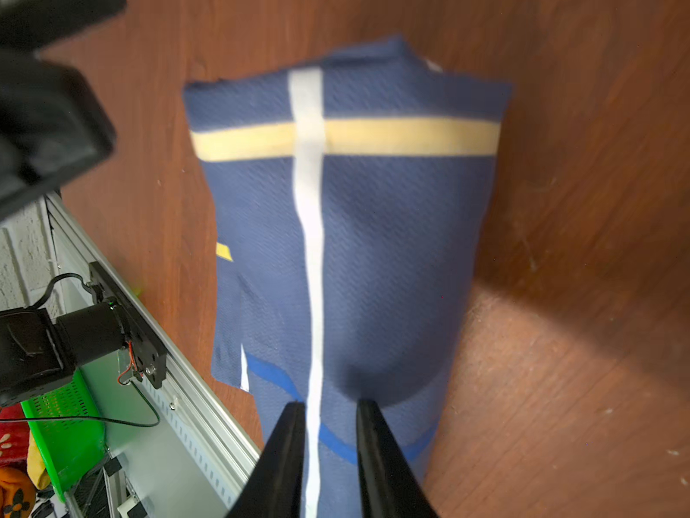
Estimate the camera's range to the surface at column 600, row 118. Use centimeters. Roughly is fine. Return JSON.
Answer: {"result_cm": 9}
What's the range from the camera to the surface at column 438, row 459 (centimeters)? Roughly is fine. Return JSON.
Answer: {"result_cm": 16}
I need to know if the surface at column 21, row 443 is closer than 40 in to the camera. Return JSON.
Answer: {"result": true}
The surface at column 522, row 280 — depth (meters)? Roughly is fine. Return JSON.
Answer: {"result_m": 0.12}
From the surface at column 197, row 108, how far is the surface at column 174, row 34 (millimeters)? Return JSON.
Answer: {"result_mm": 169}
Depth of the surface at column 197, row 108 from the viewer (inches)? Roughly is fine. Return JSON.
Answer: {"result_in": 3}
